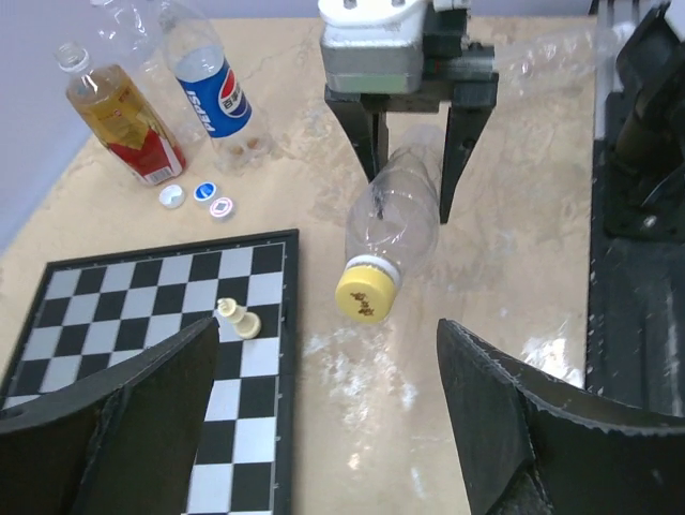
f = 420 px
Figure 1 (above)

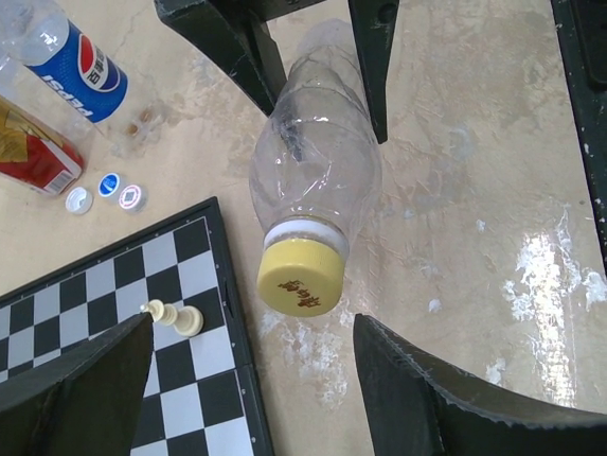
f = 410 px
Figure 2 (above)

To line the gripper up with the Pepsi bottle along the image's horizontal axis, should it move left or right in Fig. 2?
left

